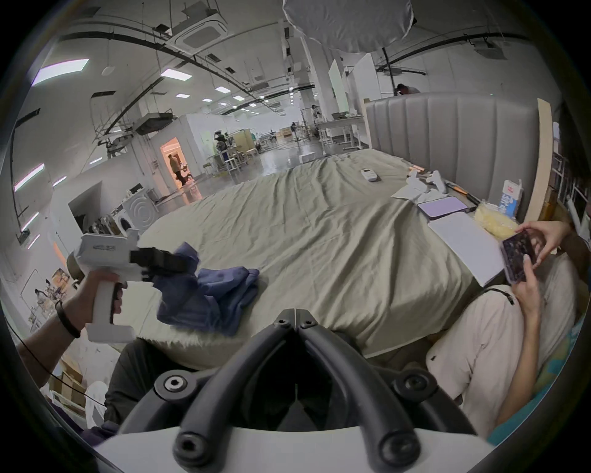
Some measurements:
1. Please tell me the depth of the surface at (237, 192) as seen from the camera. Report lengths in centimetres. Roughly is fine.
102 cm
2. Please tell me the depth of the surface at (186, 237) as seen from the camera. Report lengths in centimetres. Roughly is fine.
69 cm
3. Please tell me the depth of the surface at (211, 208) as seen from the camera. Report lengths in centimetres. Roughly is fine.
92 cm
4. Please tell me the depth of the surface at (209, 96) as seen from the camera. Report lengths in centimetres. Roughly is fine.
537 cm
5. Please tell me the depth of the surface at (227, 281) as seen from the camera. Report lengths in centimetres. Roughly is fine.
33 cm
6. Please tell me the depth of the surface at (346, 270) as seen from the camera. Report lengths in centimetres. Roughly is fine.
34 cm
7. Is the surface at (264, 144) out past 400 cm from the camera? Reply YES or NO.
YES
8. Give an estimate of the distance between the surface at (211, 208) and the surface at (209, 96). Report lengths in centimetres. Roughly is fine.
809 cm
